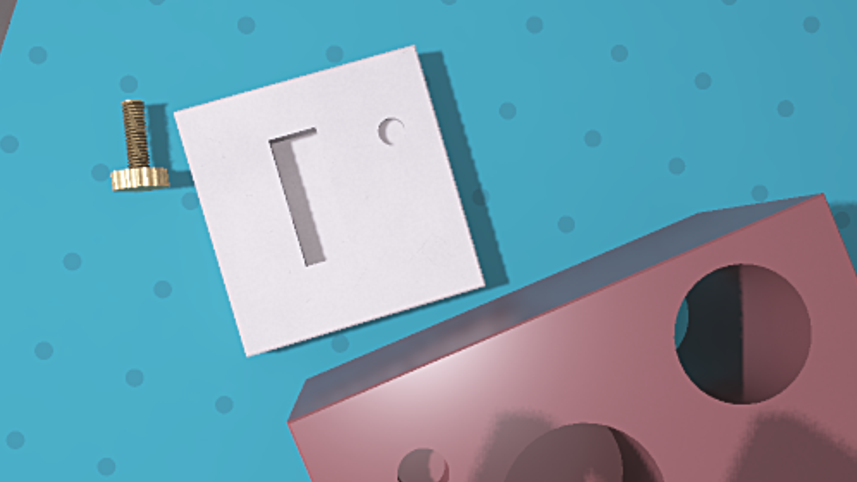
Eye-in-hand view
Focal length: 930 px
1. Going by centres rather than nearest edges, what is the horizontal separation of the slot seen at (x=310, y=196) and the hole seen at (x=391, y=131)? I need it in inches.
1.1 in
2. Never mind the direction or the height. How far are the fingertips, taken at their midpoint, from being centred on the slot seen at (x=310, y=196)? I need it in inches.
2.2 in
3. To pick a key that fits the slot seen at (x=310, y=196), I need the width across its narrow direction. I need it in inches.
0.5 in
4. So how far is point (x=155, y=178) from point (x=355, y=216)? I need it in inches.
2.1 in
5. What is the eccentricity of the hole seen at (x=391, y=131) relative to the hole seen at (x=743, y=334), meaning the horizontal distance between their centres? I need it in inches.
3.4 in
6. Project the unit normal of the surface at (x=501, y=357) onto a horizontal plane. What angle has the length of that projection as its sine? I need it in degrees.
0 deg
